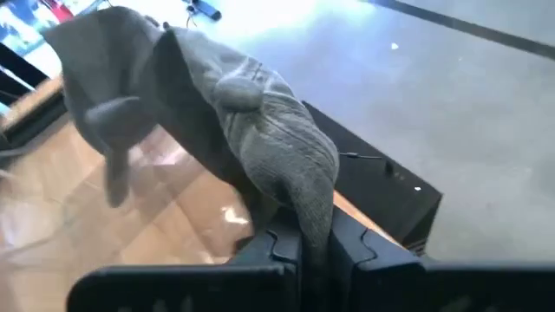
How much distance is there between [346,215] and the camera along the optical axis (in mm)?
85

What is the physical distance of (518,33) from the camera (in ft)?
4.391

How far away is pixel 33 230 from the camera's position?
1.323 ft

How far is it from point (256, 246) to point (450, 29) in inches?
71.38

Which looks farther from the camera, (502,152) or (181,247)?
(502,152)

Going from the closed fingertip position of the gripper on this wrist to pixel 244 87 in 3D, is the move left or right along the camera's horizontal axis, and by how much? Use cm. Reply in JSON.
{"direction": "left", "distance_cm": 2.5}

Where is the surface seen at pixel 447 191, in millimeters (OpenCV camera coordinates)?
(635, 132, 1078)

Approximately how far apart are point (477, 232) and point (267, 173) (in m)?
1.152

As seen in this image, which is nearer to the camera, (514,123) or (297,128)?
(297,128)

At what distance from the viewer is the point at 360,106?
4.594ft

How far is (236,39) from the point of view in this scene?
203.0 centimetres

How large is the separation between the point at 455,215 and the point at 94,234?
1109 mm

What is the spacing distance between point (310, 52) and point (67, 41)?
155.3 centimetres

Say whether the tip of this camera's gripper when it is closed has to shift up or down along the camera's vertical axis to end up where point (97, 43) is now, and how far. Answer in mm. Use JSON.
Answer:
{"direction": "up", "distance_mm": 148}

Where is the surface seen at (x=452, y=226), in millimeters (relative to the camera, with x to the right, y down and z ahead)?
(613, 253, 1012)

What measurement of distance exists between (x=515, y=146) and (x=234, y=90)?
1348mm

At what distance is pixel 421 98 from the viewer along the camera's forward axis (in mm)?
1319

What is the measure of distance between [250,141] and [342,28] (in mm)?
1866

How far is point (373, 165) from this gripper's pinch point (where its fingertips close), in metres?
0.606

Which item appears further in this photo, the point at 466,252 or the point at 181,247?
the point at 466,252

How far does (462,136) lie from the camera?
3.834ft

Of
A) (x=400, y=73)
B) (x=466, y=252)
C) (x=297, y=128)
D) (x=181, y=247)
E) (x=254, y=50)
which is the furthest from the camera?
(x=254, y=50)

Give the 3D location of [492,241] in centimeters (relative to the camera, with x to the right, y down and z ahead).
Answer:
(71.8, 29.0, 95.3)

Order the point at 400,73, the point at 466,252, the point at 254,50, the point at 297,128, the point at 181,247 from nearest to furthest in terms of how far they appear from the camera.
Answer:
the point at 297,128 < the point at 181,247 < the point at 466,252 < the point at 400,73 < the point at 254,50

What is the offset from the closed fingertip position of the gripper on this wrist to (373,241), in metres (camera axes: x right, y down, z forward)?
(0.011, 0.002, -0.041)

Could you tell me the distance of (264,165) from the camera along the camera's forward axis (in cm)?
9.4

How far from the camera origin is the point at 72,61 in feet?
1.037
